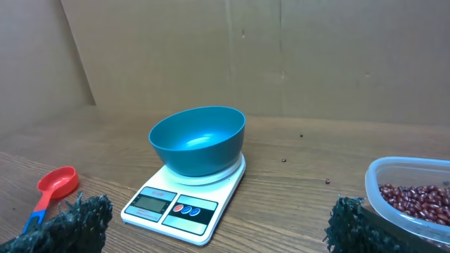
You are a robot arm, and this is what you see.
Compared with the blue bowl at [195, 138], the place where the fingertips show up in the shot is lower.
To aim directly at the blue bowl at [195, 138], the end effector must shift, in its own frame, down.
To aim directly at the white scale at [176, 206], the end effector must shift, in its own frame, down.
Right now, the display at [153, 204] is 296 millimeters from the gripper tips.
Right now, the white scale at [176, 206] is 272 millimeters from the gripper tips.
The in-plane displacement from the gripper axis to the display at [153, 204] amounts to 110 millimeters left and 189 millimeters down.
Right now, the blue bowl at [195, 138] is 383 millimeters from the gripper tips.
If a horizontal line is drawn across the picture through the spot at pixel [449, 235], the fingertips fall above it.
